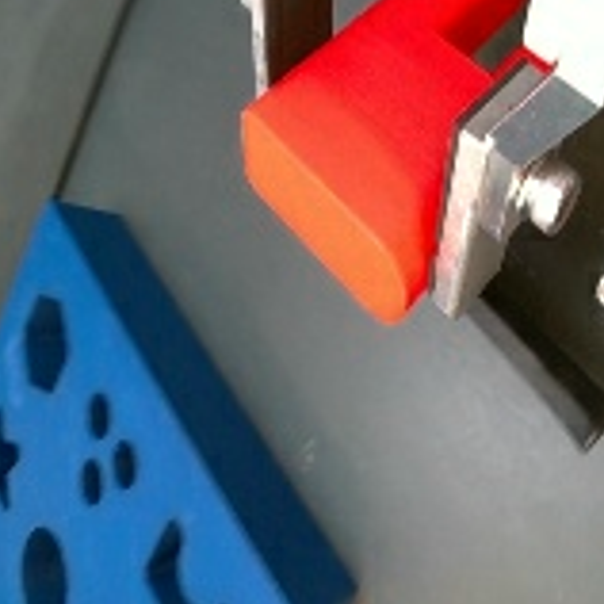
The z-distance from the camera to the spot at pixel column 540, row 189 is 10.8 centimeters.
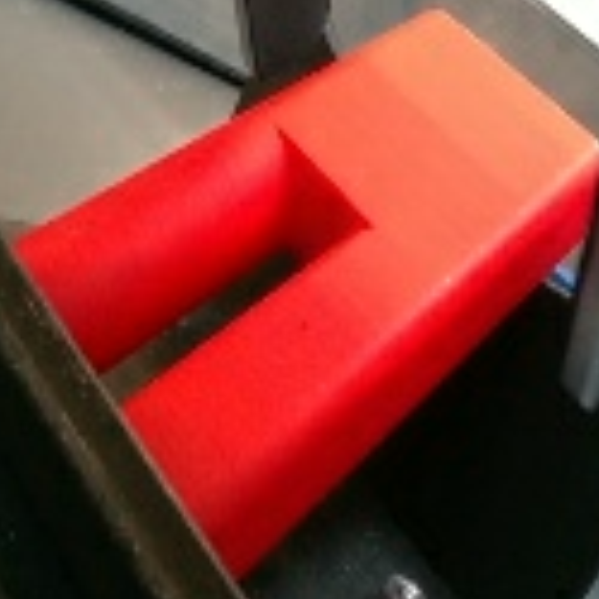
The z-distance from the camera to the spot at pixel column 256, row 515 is 10.6 centimeters.
